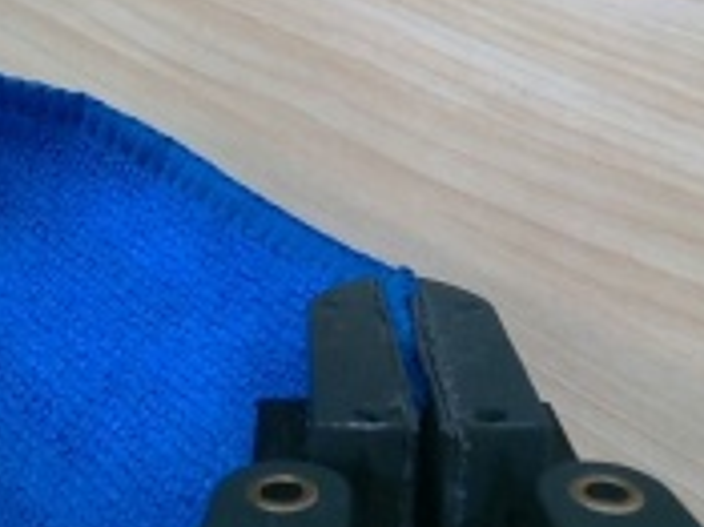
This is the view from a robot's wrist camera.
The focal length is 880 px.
Question: If you measured from the camera, would the point at (601, 343) or the point at (82, 138) be closer?
Answer: The point at (82, 138)

Question: Distance of the point at (122, 243) relative to the point at (456, 472)? Roughly is fine.
Answer: 7cm

Question: Identify whichever of the point at (343, 287) and the point at (456, 472) lies farther from the camera.
Answer: The point at (343, 287)

